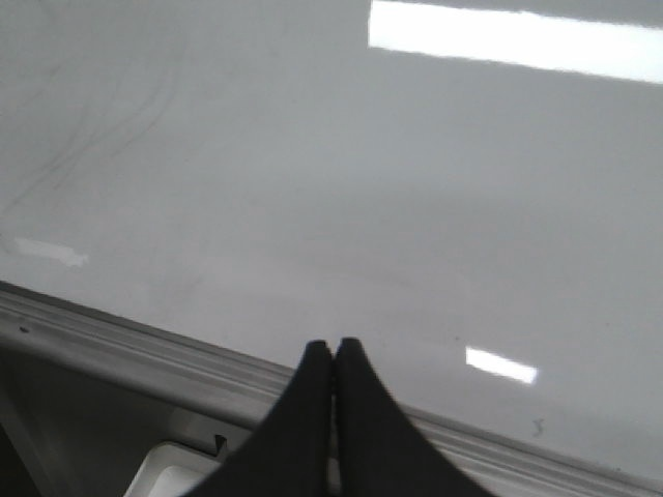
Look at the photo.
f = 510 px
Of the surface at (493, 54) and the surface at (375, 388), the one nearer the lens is the surface at (375, 388).
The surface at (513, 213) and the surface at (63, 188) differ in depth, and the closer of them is the surface at (513, 213).
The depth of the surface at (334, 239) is 0.161 meters.
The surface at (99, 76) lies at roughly 0.180 meters from the camera.
